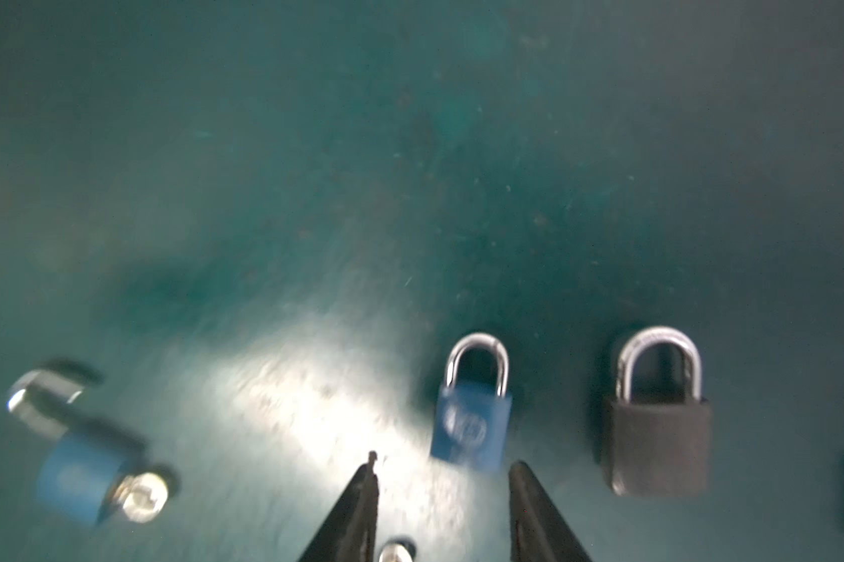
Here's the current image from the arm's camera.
**Turning the camera which way, left or right, would succeed in moving the black padlock at column 656, row 447 toward the centre of the frame?
A) left
B) right**
B)

**Which should a helper touch first if told to work through the objects from left to right in this photo, the closed blue padlock at column 471, row 424 or the black padlock at column 656, row 447?
A) the closed blue padlock
B) the black padlock**
A)

